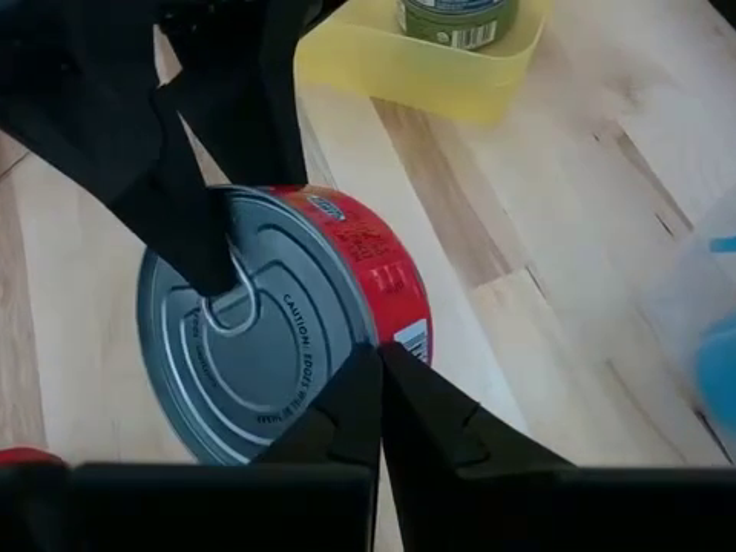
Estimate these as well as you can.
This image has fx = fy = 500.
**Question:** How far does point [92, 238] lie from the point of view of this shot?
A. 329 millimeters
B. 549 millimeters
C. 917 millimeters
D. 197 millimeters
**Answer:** A

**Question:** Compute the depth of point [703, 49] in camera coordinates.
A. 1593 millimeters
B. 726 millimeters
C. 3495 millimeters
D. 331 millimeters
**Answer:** D

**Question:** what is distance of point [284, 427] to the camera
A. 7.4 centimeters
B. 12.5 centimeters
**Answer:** B

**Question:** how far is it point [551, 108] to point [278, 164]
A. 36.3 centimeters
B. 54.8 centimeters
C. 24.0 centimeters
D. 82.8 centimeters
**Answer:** C

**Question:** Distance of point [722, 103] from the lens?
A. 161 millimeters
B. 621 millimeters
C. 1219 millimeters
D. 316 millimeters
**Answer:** D

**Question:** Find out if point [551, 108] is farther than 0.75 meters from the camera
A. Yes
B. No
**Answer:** B

